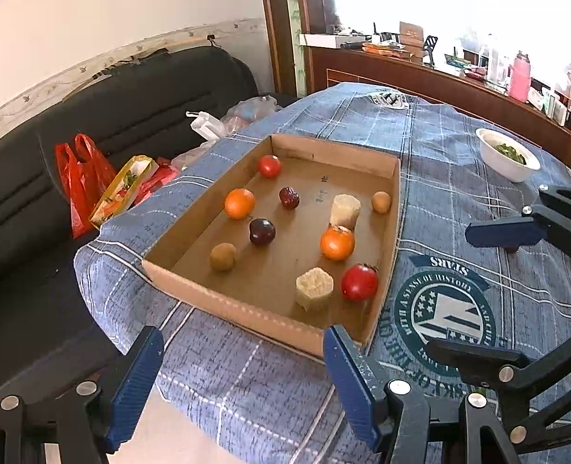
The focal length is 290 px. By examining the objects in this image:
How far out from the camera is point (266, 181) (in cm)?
39.6

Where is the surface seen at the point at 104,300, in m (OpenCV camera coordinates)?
(-0.182, 0.068, 0.244)

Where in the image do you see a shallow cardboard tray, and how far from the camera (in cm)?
[237,313], 21.3 cm

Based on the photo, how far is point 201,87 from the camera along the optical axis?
1166 mm

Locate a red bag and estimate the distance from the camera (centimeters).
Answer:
(82, 172), 81.0 centimeters

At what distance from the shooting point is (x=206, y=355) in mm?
212

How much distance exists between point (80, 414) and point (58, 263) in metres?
1.03

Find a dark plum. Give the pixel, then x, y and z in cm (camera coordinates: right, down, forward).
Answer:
(261,231), at (-2.4, -0.1, 29.0)

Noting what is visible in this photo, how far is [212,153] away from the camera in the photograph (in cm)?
44.7

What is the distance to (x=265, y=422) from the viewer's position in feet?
0.57

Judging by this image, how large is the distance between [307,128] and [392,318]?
0.40 m

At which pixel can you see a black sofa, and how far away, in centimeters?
(0, 209), 68.9 centimeters

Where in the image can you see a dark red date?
(289, 197)

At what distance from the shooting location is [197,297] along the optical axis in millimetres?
226

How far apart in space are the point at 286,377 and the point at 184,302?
0.386ft

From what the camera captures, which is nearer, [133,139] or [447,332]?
[447,332]

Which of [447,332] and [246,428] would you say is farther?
[447,332]

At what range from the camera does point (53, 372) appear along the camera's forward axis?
22.74 inches

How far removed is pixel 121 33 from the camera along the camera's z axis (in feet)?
3.17

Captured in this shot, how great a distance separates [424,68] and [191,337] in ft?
3.57

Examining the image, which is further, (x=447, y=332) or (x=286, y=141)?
(x=286, y=141)

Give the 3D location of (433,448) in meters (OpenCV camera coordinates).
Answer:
(0.117, 0.152, 0.145)
